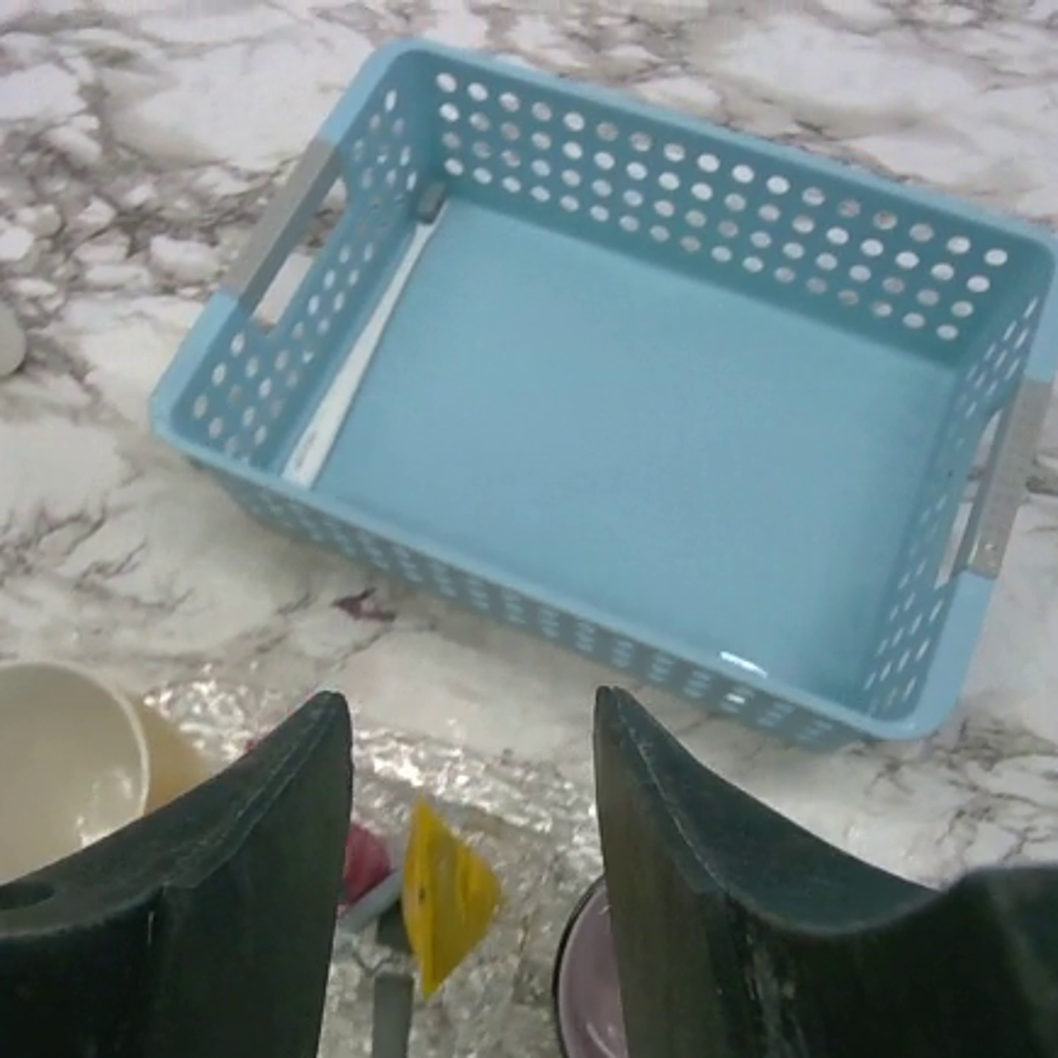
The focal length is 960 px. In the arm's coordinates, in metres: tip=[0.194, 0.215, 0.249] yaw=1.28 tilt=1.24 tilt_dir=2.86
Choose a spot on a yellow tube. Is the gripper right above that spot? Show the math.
Yellow tube: pixel (446, 896)
Going straight down, the gripper lands at: (527, 864)
Error right in the image ≈ -0.016 m
Error up in the image ≈ -0.020 m
Image right, in the arm's axes = (cos(yaw), sin(yaw)) = (cos(1.28), sin(1.28)) = (0.287, 0.958)
Image up, in the arm's axes = (-sin(yaw), cos(yaw)) = (-0.958, 0.287)
Move = error right * image right + error up * image up = -0.016 * (0.287, 0.958) + (-0.020) * (-0.958, 0.287) = (0.015, -0.021) m
New position = tip + move = (0.194, 0.215) + (0.015, -0.021) = (0.209, 0.194) m
Length of the move = sqrt(0.015^2 + (-0.021)^2) = 0.026 m
Lined up (within 0.02 m)? 0.026 >= 0.02, so no
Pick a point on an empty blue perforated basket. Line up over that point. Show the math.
Empty blue perforated basket: pixel (648, 390)
Going straight down, the gripper lands at: (527, 864)
Error right in the image ≈ 0.059 m
Error up in the image ≈ 0.205 m
Image right, in the arm's axes = (cos(yaw), sin(yaw)) = (cos(1.28), sin(1.28)) = (0.287, 0.958)
Image up, in the arm's axes = (-sin(yaw), cos(yaw)) = (-0.958, 0.287)
Move = error right * image right + error up * image up = 0.059 * (0.287, 0.958) + 0.205 * (-0.958, 0.287) = (-0.179, 0.115) m
New position = tip + move = (0.194, 0.215) + (-0.179, 0.115) = (0.015, 0.330) m
Length of the move = sqrt((-0.179)^2 + 0.115^2) = 0.213 m
Lined up to begin with (within 0.02 m)? 0.213 >= 0.02, so no
